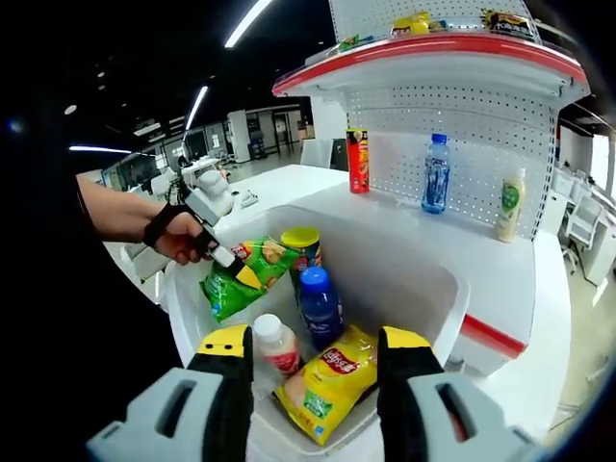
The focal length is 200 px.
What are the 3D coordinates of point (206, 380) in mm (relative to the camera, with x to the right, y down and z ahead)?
(-41, 55, 51)

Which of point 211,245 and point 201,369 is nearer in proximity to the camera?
point 201,369

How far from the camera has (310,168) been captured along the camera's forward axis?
1781 millimetres

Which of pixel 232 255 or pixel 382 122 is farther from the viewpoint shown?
pixel 382 122

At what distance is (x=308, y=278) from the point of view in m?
0.276

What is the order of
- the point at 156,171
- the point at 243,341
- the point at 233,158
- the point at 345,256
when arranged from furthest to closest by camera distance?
the point at 233,158, the point at 156,171, the point at 345,256, the point at 243,341

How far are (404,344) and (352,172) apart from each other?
59.8 cm

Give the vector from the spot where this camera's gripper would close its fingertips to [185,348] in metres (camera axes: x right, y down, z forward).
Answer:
(-0.154, 0.072, 0.030)

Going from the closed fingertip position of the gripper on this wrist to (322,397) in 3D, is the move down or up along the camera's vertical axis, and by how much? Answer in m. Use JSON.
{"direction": "down", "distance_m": 0.160}

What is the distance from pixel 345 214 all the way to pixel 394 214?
129 millimetres

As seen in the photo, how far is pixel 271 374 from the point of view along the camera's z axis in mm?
321

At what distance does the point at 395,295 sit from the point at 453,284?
107mm

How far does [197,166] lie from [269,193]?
4.713 meters

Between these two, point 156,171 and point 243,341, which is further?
point 156,171

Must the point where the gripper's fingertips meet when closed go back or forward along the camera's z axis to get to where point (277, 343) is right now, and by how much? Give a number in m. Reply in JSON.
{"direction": "forward", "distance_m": 0.117}

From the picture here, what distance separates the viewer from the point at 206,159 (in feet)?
17.392

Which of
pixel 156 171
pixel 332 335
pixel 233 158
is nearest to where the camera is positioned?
pixel 332 335

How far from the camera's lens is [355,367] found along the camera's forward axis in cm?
22.3

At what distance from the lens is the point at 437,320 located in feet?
0.665

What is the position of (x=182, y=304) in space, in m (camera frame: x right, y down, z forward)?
(-0.195, 0.106, 0.233)

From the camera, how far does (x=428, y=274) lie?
23.8 cm

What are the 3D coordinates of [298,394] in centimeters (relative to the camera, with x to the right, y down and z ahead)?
(-2.5, 22.4, 21.1)

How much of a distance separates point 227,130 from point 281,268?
7538mm

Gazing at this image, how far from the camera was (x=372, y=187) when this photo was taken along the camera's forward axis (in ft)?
2.257

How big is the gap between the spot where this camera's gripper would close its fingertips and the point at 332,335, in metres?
0.218

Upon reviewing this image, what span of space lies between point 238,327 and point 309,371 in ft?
0.696

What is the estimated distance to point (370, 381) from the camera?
214mm
